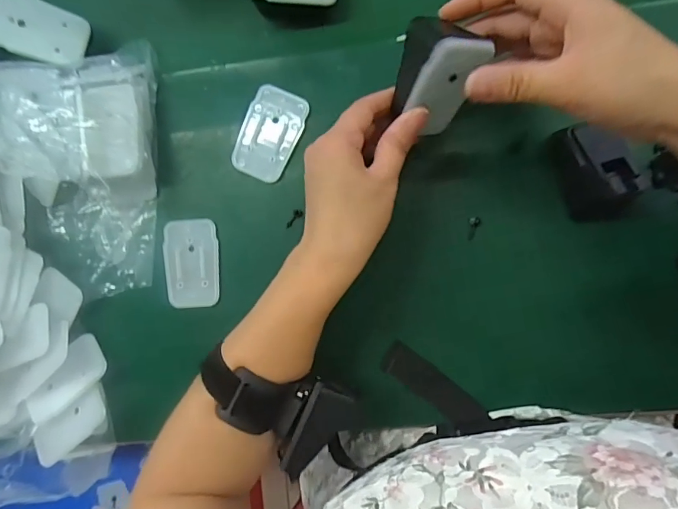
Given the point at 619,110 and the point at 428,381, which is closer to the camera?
the point at 619,110

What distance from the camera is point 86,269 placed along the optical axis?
1.181 ft

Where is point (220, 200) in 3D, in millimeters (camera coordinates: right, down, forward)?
(-95, -43, 352)

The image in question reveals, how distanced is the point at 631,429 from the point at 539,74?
186 millimetres

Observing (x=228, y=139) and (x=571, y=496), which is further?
(x=228, y=139)

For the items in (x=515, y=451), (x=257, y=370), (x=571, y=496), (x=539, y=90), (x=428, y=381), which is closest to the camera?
(x=571, y=496)

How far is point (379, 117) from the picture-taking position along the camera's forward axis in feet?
0.937

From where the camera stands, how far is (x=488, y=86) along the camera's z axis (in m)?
0.239

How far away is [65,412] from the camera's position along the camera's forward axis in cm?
34.0

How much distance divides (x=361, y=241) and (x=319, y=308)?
1.90 inches

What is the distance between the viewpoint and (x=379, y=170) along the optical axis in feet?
0.878

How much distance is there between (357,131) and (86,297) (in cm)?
25.7

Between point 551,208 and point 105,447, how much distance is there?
15.78 inches

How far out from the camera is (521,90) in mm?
237

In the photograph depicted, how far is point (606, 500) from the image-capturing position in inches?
7.06

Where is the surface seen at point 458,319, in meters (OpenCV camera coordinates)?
(0.100, 0.055, 0.369)

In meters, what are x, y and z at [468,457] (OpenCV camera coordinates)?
(0.064, 0.100, 0.218)

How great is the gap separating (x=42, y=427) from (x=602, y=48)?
0.444 m

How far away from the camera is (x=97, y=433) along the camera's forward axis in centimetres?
34.9

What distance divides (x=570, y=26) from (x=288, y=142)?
0.200 meters

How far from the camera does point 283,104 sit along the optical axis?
1.119 ft

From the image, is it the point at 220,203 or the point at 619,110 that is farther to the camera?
the point at 220,203

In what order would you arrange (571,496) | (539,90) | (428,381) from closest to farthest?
(571,496), (539,90), (428,381)
